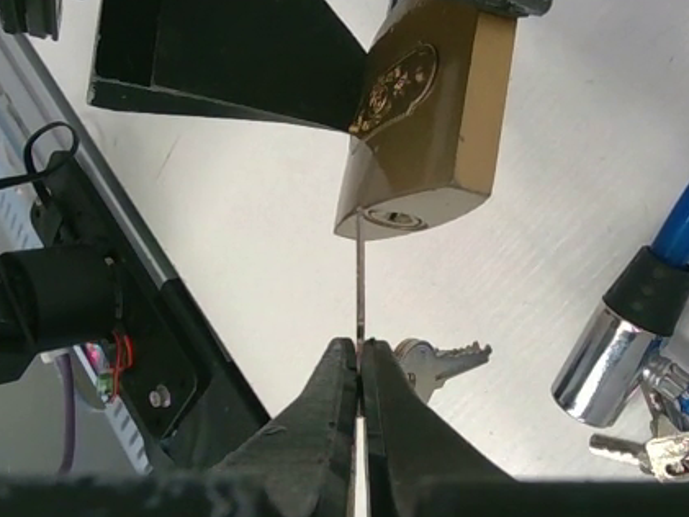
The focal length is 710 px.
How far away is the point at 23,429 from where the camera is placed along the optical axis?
0.580 meters

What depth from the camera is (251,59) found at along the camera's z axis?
18.4cm

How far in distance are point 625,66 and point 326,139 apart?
139 millimetres

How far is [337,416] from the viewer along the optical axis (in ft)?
0.325

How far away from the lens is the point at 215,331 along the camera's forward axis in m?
0.404

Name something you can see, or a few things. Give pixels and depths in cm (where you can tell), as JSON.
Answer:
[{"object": "thin key", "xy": [360, 288]}, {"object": "padlock", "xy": [426, 118], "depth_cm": 14.5}]

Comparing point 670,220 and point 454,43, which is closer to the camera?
point 454,43

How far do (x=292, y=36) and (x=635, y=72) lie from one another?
11.9 cm

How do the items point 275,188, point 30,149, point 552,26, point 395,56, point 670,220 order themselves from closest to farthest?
point 395,56
point 670,220
point 552,26
point 275,188
point 30,149

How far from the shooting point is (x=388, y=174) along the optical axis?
6.10 inches

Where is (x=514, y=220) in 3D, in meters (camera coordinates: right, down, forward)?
(0.065, -0.015, 0.267)

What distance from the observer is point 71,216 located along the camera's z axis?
46.7cm

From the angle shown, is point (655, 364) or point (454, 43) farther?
point (655, 364)

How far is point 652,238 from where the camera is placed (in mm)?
232

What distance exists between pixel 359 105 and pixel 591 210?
10.2cm

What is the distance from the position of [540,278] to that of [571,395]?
0.158 feet

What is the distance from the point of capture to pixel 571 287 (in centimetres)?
25.3

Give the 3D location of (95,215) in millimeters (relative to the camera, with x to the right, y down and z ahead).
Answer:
(-157, -27, 452)
